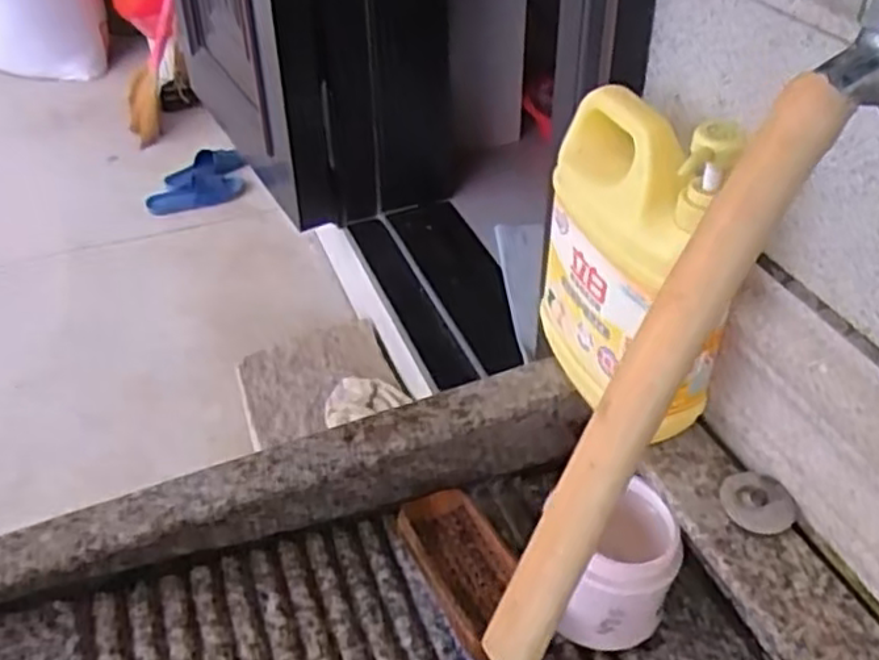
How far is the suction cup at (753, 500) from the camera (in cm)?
53.9
